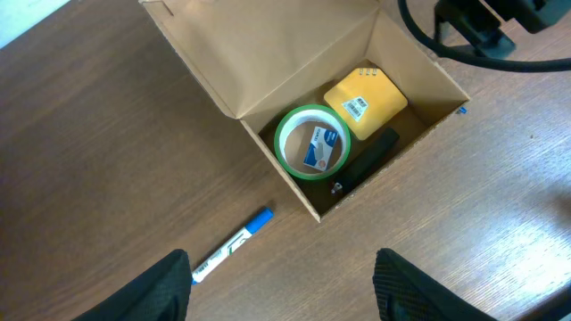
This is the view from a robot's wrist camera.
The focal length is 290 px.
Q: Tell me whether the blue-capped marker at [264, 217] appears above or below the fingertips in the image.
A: In the image, the blue-capped marker at [264, 217] is above the fingertips.
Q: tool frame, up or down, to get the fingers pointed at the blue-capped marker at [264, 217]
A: Move the gripper down.
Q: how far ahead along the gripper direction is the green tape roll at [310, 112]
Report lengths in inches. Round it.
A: 11 inches in the pointing direction.
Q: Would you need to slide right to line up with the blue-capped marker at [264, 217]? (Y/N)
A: N
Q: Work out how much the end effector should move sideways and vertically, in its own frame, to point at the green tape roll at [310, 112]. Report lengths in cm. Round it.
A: Move 3 centimeters to the right and 3 centimeters down.
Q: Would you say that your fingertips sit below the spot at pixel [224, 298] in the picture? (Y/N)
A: N.
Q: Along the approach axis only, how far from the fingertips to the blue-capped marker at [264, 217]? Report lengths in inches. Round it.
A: 9 inches from the fingertips.
